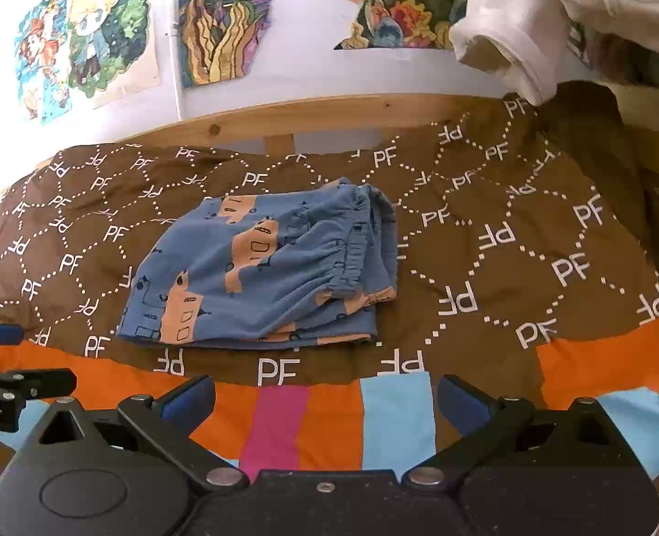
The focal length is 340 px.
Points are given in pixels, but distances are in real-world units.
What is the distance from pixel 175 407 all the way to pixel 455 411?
0.09 metres

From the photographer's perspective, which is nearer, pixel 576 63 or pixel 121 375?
pixel 121 375

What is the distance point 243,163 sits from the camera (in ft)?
1.64

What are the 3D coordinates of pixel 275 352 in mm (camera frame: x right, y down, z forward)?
(-42, 66, 263)

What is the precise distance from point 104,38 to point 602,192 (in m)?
0.89

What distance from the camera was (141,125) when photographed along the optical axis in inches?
23.28

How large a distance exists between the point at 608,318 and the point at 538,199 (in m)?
0.13

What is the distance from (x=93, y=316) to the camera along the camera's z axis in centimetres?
31.8

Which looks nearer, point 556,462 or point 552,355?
point 556,462

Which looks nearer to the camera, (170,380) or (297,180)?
(170,380)

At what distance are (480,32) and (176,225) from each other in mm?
338

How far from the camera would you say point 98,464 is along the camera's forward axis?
0.156 ft

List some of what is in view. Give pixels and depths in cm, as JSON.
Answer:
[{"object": "gathered elastic waistband", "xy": [350, 258], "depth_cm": 26.4}, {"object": "wooden bed rail", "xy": [322, 115], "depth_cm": 50.3}, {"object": "blue shorts", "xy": [262, 267], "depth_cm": 27.6}]

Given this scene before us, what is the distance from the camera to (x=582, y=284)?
0.21 metres

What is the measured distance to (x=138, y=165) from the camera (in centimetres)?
46.8

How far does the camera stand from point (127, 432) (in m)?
0.07

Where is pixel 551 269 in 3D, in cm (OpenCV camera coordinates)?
(17.4, -0.2, 23.1)

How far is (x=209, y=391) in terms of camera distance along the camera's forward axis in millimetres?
112
